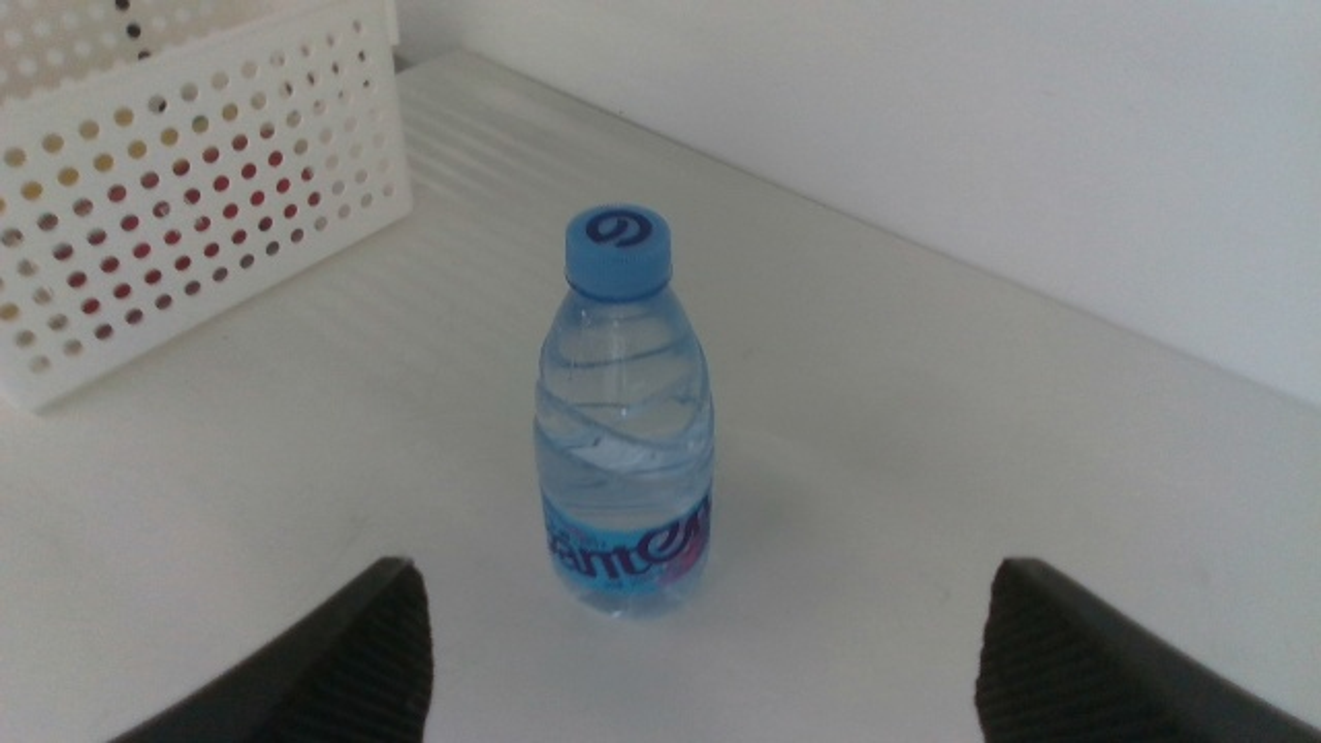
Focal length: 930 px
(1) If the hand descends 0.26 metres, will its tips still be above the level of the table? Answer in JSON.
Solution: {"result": false}
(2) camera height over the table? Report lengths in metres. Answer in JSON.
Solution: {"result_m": 0.311}
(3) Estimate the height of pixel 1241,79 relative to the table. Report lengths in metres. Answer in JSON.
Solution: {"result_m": 0.140}
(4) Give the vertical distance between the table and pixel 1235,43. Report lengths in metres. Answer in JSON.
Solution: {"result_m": 0.154}
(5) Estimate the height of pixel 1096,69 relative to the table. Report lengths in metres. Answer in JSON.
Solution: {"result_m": 0.128}
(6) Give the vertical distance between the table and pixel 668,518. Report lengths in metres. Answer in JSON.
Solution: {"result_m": 0.066}
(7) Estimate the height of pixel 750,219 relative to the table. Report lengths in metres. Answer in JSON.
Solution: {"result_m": 0.000}
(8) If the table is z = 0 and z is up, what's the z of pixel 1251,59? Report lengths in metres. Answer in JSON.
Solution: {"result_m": 0.149}
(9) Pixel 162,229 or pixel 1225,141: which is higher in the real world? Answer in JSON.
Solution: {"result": "pixel 1225,141"}
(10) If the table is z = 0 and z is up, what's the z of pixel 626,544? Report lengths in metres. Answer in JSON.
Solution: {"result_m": 0.056}
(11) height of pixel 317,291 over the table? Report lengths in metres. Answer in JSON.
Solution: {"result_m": 0.000}
